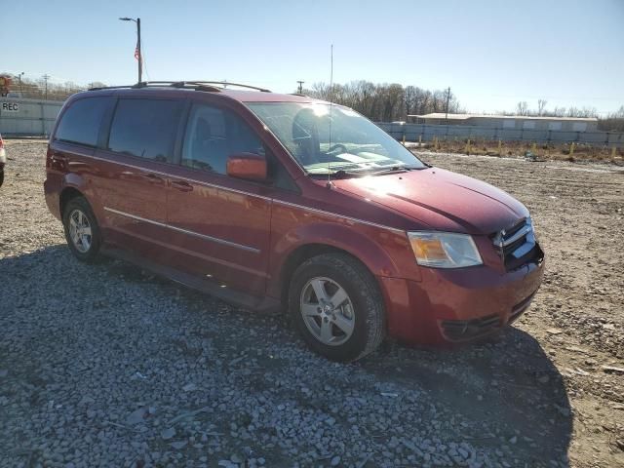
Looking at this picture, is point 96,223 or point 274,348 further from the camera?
point 96,223

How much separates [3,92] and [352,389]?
118 ft

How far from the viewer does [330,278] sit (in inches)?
130

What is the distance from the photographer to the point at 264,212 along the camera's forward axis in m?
3.59

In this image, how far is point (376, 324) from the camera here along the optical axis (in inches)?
125

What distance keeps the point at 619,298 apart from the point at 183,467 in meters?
4.39

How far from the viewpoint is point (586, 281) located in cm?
523

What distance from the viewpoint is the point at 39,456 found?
2.43 m

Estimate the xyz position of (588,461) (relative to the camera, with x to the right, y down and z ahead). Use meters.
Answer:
(1.47, 1.21, 2.56)

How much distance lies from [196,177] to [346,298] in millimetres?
1662

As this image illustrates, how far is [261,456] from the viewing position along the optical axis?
2.50 m

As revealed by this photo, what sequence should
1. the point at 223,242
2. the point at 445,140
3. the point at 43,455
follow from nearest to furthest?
1. the point at 43,455
2. the point at 223,242
3. the point at 445,140

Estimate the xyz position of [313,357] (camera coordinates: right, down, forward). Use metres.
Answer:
(0.01, 0.90, 3.51)

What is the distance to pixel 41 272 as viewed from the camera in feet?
16.6

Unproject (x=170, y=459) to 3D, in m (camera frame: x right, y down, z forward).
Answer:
(-0.72, 1.14, 2.44)

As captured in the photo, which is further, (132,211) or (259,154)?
(132,211)

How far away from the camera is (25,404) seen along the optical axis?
2.85 meters

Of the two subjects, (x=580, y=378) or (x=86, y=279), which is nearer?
(x=580, y=378)

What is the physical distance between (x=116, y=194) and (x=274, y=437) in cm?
317

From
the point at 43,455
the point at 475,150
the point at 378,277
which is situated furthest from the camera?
the point at 475,150

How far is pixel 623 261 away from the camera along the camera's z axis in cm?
601

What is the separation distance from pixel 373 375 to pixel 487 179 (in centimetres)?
1263

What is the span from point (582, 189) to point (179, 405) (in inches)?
509
